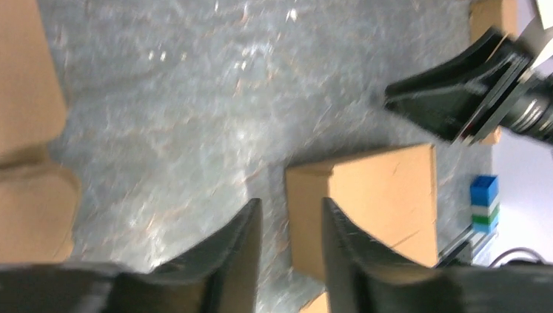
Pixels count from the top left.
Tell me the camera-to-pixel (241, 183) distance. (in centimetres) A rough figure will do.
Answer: 25cm.
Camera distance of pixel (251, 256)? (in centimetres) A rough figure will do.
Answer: 10cm.
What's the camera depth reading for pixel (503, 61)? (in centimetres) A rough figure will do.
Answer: 26cm.
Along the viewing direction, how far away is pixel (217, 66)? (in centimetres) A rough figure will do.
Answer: 23cm.
